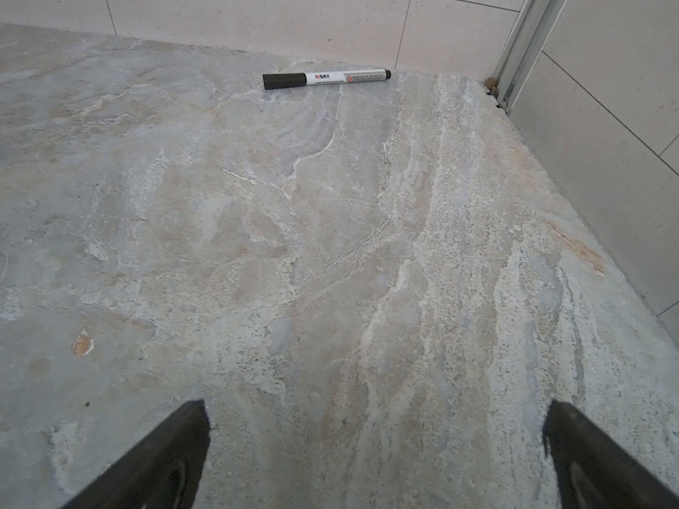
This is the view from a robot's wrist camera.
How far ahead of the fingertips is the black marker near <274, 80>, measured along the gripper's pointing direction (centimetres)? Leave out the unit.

30.0

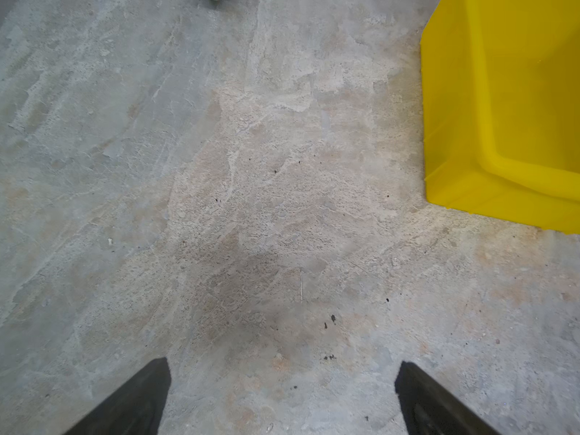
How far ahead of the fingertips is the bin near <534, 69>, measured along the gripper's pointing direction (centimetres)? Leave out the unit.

28.1

